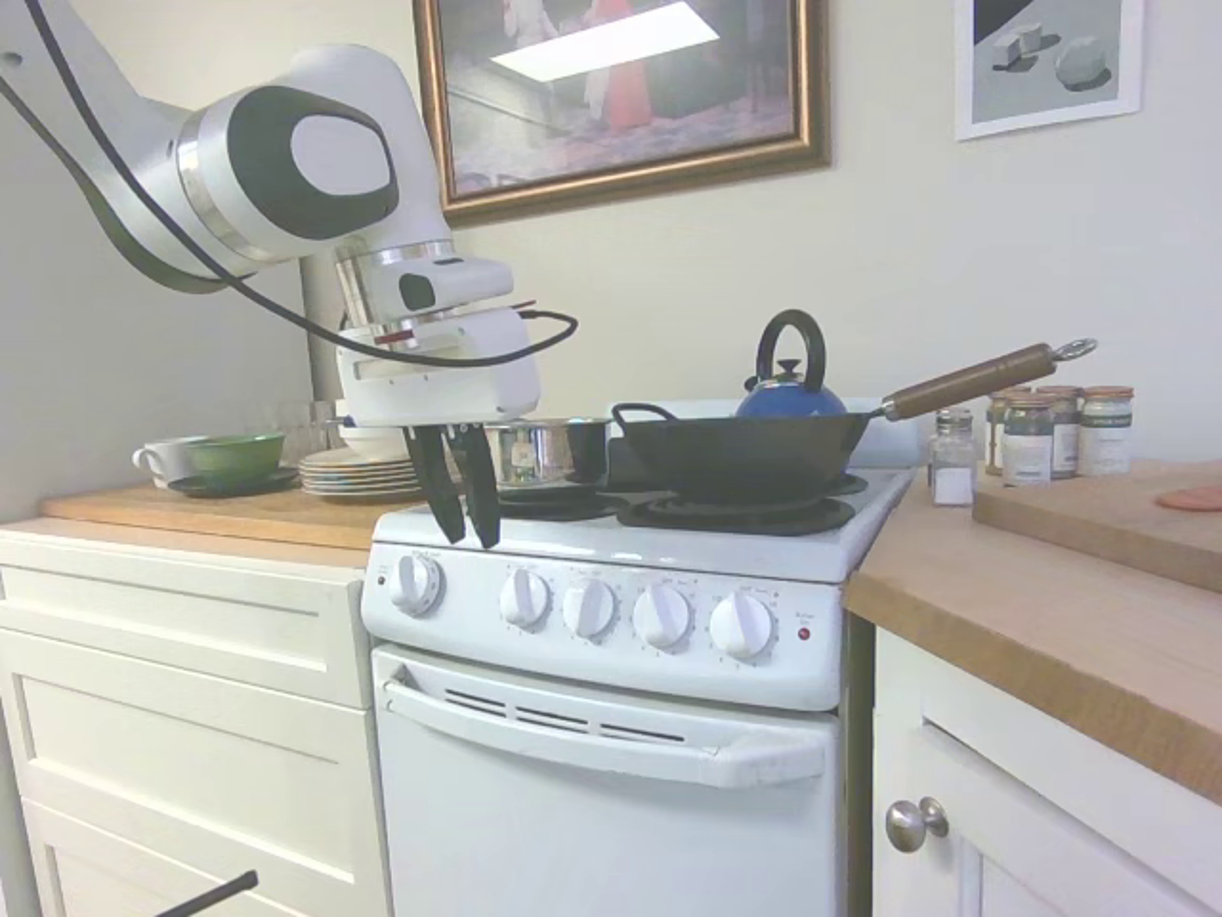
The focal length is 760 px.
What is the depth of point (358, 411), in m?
0.611
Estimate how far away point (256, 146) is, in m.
0.407
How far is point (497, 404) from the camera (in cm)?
49.7
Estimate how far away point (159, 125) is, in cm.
47.8
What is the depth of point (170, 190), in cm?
43.6
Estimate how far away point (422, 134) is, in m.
0.521
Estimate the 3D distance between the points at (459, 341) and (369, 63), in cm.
18.6
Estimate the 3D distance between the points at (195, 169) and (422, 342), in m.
0.167
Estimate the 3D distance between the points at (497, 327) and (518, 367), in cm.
2.9
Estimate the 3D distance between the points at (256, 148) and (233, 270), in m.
0.098
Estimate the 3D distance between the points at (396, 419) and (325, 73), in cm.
23.7
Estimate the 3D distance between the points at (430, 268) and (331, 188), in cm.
8.8
